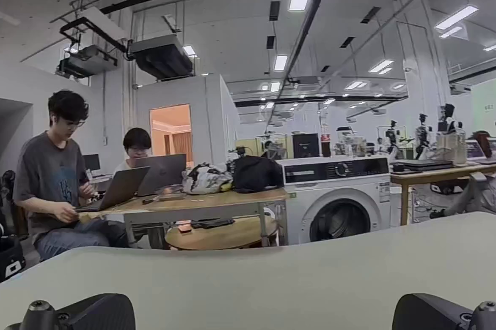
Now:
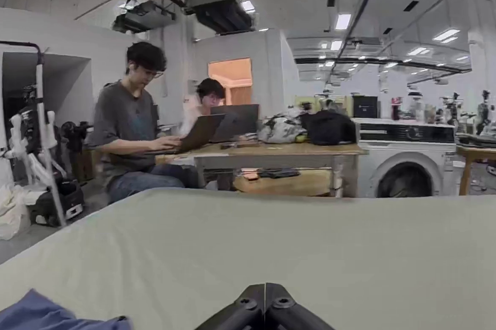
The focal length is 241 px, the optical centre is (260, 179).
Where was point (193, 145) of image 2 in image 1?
[116, 200]
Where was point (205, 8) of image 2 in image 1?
[146, 54]
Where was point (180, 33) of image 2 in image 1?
[121, 79]
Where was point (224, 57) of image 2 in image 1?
[165, 103]
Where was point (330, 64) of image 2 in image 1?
[271, 105]
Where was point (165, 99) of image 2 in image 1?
[106, 147]
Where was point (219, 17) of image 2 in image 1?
[159, 63]
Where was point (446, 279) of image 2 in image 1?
out of view
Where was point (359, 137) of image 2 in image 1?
[286, 180]
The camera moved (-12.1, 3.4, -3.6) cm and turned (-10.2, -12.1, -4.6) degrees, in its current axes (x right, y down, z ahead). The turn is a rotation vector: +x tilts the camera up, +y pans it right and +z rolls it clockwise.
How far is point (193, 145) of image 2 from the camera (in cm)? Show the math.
Match in image 1: (116, 200)
Lens distortion: too large to triangulate
Depth ≈ 117.8 cm
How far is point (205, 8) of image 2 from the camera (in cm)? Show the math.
Match in image 1: (146, 54)
Lens distortion: too large to triangulate
Depth ≈ 416.0 cm
